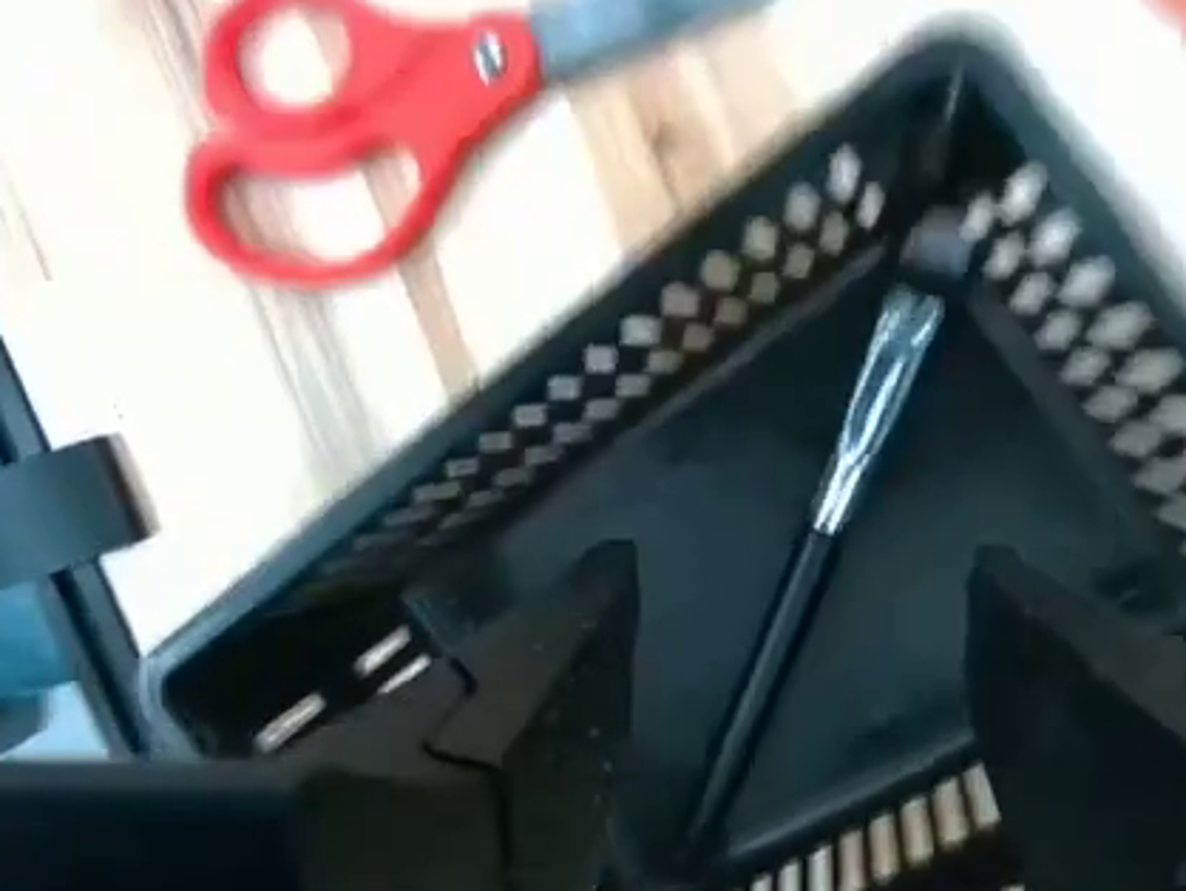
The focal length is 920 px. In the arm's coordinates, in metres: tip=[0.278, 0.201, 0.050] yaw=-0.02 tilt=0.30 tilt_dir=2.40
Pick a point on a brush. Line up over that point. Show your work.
Brush: at (835, 489)
Where the gripper would land: (838, 476)
Error right in the picture ≈ -0.001 m
Error up in the picture ≈ -0.003 m
Picture right, in the arm's axes = (cos(yaw), sin(yaw)) = (cos(-0.02), sin(-0.02)) = (1.000, -0.020)
Picture up, in the arm's axes = (-sin(yaw), cos(yaw)) = (0.020, 1.000)
Move = error right × picture right + error up × picture up = -0.001 × (1.000, -0.020) + (-0.003) × (0.020, 1.000) = (-0.001, -0.003) m
Goal = tip + move = (0.278, 0.201) + (-0.001, -0.003) = (0.277, 0.198) m
Distance to move = √((-0.001)² + (-0.003)²) = 0.003 m
Lined up already (within 0.02 m)? 0.003 < 0.02, so yes
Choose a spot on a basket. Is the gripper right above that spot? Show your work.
Basket: at (1133, 489)
Where the gripper would land: (838, 476)
Error right in the picture ≈ 0.049 m
Error up in the picture ≈ 0.000 m
Picture right, in the arm's axes = (cos(yaw), sin(yaw)) = (cos(-0.02), sin(-0.02)) = (1.000, -0.020)
Picture up, in the arm's axes = (-sin(yaw), cos(yaw)) = (0.020, 1.000)
Move = error right × picture right + error up × picture up = 0.049 × (1.000, -0.020) + 0.000 × (0.020, 1.000) = (0.049, -0.001) m
Goal = tip + move = (0.278, 0.201) + (0.049, -0.001) = (0.327, 0.200) m
Distance to move = √(0.049² + (-0.001)²) = 0.049 m
Lined up (within 0.02 m)? 0.049 ≥ 0.02, so no
